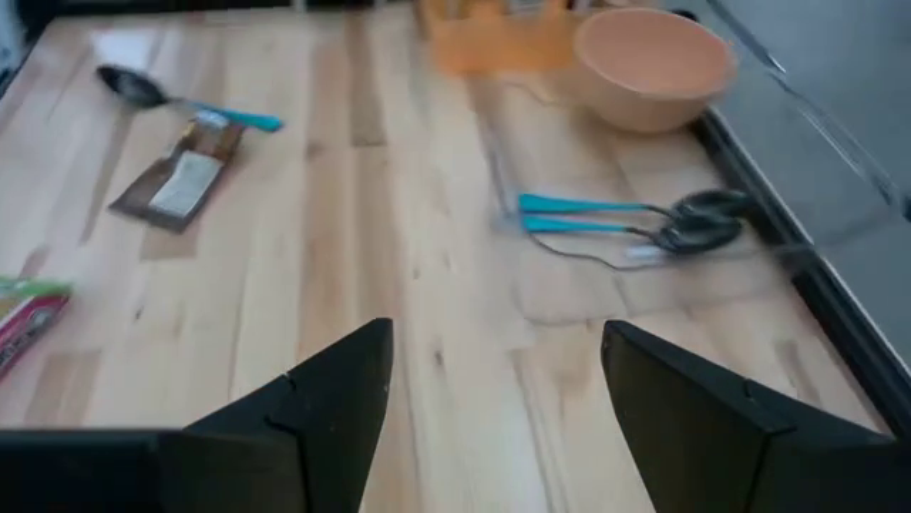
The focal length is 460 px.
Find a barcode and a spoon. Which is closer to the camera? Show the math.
Barcode: pixel (175, 200), depth: about 41.5 cm
Spoon: pixel (124, 80), depth: about 48.1 cm
Compare the depths: 41.5 < 48.1
Answer: barcode
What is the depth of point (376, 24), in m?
0.590
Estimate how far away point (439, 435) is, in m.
0.307
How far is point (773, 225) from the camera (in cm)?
39.3
